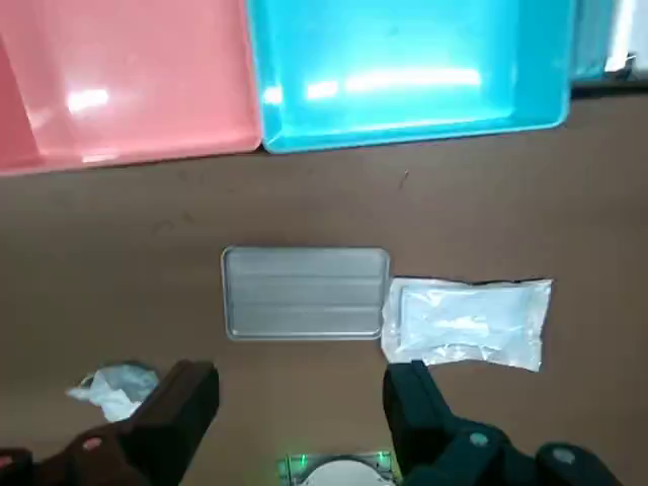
Roughly how long would you say the silver metal tray is? Report lengths in centimetres. Digits only.
23.5
